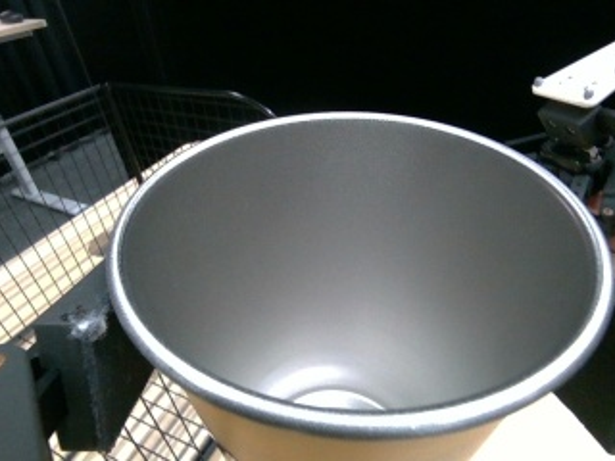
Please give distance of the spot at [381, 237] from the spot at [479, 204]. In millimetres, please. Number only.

27

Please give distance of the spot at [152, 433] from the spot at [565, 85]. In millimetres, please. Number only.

374

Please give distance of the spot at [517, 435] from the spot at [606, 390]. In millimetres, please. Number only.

224

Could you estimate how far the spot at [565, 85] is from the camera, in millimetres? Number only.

300

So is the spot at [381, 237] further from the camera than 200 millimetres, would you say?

Nope.

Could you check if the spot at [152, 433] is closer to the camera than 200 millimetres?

Nope.

